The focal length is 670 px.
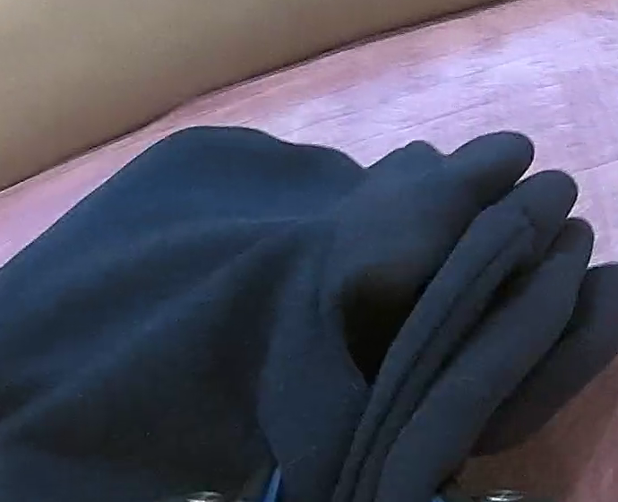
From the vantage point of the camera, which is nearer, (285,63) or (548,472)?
(548,472)

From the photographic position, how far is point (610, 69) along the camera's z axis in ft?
1.548

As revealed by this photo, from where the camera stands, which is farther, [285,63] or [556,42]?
[285,63]

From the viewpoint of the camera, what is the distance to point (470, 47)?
1.995ft

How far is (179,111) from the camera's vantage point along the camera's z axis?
84.2 cm

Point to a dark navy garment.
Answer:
(180, 307)

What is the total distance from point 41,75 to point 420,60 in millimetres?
536

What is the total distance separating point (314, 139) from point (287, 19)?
0.693ft

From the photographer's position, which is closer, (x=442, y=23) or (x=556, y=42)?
(x=556, y=42)

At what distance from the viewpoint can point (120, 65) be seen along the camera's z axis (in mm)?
816

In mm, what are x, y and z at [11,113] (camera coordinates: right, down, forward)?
(-444, -210, 909)

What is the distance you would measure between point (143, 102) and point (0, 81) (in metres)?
0.248

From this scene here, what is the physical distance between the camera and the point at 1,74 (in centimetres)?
87.8

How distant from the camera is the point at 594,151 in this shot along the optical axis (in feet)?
1.334

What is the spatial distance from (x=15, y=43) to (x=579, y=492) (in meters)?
0.893

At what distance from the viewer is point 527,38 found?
0.570 meters

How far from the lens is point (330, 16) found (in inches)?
28.20

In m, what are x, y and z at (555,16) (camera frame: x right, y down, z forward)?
(0.233, -0.229, 0.581)
